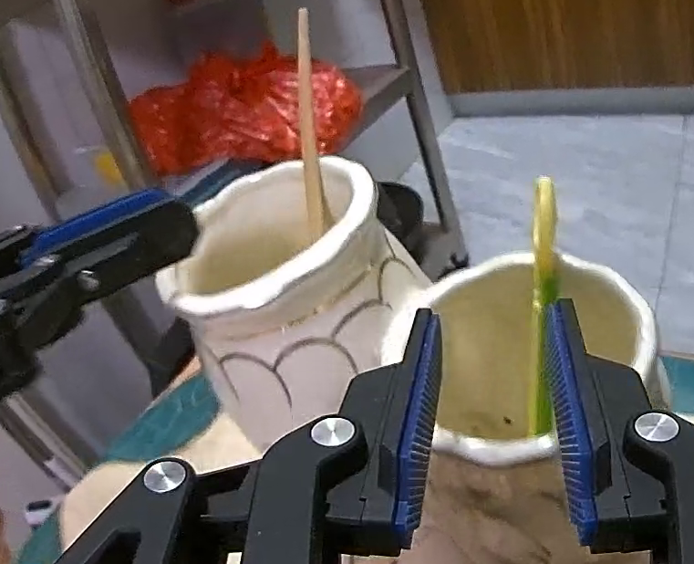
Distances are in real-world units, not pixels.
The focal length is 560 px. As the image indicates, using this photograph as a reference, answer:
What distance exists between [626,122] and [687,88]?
0.210 m

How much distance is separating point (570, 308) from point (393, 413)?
0.047m

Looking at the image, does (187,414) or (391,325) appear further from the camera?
(187,414)

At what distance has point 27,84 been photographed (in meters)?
0.743

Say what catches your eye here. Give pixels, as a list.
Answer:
- yellow-green utensil (542,299)

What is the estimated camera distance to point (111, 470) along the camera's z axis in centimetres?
33.4

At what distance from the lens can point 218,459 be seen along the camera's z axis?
317 mm

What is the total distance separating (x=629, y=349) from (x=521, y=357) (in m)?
0.049

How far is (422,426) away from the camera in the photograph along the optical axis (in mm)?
94

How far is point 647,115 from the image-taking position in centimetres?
140.3

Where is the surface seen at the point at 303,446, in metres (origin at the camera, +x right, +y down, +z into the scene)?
(-0.008, 0.025, 0.084)

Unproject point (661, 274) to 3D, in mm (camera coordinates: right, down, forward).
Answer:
(601, 0, 966)

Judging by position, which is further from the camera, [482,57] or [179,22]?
[482,57]

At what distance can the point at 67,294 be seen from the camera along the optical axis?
141mm

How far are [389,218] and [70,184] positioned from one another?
0.612 metres

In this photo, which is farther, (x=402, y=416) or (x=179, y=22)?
(x=179, y=22)

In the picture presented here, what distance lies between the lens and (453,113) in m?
1.780

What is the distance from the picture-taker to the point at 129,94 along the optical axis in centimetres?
89.7
